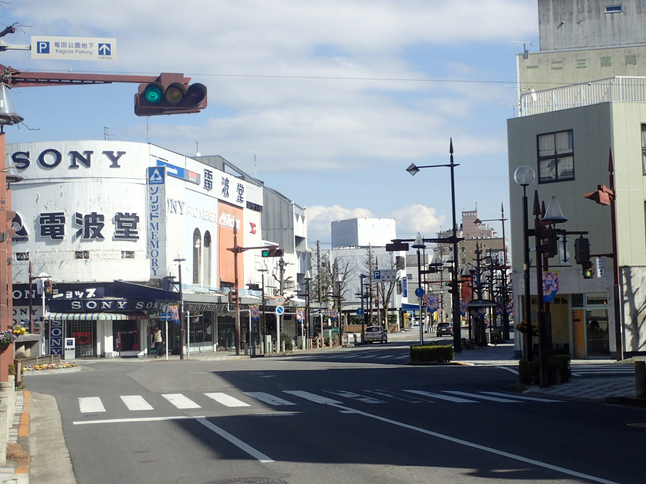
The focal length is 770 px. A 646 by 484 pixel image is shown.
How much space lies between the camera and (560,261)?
3400 cm

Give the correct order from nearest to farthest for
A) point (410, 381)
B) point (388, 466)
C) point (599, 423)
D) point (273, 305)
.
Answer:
1. point (388, 466)
2. point (599, 423)
3. point (410, 381)
4. point (273, 305)

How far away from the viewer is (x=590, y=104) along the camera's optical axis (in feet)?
115

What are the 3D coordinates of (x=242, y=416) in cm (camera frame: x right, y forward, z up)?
(-162, 1537, -350)

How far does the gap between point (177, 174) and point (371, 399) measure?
3950 centimetres

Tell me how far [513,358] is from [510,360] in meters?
1.52

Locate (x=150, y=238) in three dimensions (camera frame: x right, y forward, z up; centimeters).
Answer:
(-1185, 5270, 25)

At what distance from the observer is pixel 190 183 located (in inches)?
2260

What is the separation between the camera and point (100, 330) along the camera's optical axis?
5058 centimetres

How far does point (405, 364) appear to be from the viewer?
112 feet

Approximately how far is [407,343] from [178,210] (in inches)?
946

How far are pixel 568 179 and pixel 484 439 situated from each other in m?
25.6

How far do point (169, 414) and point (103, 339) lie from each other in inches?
1436

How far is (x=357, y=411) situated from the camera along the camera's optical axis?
15.9 meters

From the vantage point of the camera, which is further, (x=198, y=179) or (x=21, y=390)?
(x=198, y=179)

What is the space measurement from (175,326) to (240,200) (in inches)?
647

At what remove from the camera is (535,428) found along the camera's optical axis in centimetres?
1276

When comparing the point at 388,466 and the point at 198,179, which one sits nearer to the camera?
the point at 388,466

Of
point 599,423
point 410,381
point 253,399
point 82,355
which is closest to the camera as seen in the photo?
point 599,423

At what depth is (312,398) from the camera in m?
19.0

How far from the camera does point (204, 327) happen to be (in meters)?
59.8

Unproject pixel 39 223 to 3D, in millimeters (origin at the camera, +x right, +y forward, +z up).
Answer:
(-18798, 50909, 1239)

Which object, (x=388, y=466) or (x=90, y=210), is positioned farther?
(x=90, y=210)
